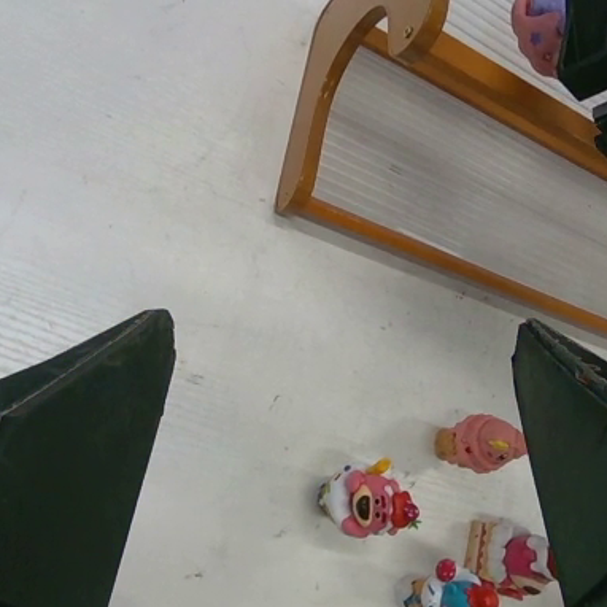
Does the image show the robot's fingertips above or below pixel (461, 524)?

above

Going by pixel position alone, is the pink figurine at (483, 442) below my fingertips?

yes

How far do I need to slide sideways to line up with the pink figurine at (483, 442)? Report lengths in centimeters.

8.1 to the right

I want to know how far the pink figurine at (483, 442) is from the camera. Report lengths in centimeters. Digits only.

39.3

